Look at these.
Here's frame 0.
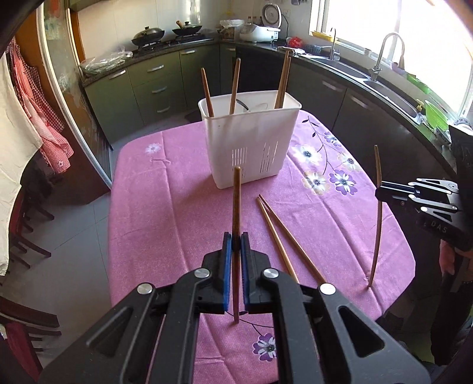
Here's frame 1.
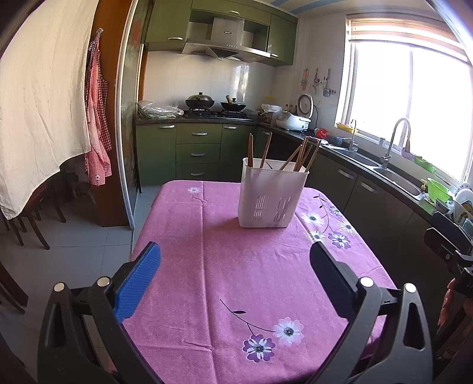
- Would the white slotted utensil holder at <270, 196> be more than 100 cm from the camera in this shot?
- No.
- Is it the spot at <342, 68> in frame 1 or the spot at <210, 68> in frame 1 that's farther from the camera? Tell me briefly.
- The spot at <210, 68> in frame 1.
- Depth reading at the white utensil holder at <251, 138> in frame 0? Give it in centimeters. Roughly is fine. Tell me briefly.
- It's 26 cm away.
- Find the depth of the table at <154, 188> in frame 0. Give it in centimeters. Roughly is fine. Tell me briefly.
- Its depth is about 34 cm.
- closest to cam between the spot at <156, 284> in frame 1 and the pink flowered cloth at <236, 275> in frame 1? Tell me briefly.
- That's the spot at <156, 284> in frame 1.
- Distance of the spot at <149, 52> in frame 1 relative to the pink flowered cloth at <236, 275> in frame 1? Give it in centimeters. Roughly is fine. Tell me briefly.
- Straight line: 239 cm.
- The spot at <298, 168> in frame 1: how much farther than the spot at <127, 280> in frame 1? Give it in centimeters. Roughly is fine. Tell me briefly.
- by 35 cm
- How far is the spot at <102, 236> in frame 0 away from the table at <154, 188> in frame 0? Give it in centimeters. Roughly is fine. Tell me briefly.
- I'd say 107 cm.
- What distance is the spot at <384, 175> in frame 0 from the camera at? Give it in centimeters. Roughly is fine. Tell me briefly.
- It's 70 cm away.
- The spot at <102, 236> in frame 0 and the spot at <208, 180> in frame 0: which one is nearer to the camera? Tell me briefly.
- Closer: the spot at <208, 180> in frame 0
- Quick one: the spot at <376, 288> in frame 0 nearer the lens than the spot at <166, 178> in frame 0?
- Yes.
